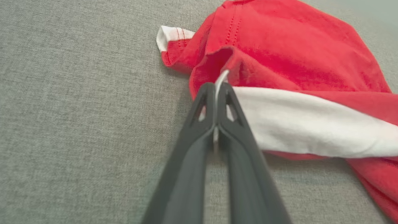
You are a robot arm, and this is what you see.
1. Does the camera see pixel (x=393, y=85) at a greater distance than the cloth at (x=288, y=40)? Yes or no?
yes
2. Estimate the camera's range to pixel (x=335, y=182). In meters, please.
Close to 0.172 meters.
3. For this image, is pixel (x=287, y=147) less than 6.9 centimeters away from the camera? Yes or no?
no
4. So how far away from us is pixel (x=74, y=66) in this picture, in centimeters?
It's roughly 14.3 centimeters from the lens.
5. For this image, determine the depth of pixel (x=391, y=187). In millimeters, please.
It's about 169 millimeters away.
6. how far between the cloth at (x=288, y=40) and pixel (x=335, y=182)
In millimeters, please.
Around 104 millimeters.
